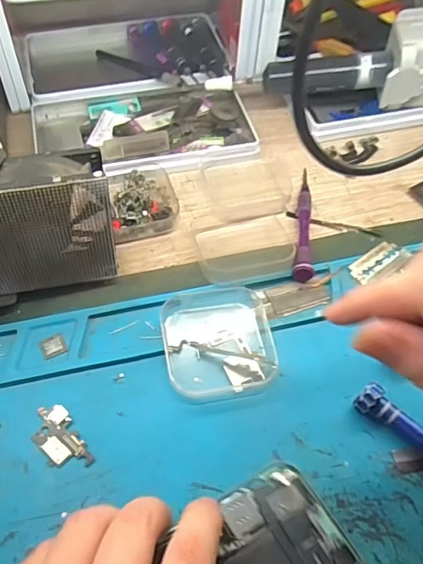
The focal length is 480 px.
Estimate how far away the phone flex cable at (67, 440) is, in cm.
25.7
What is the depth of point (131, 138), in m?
0.387
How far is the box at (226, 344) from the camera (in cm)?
28.5
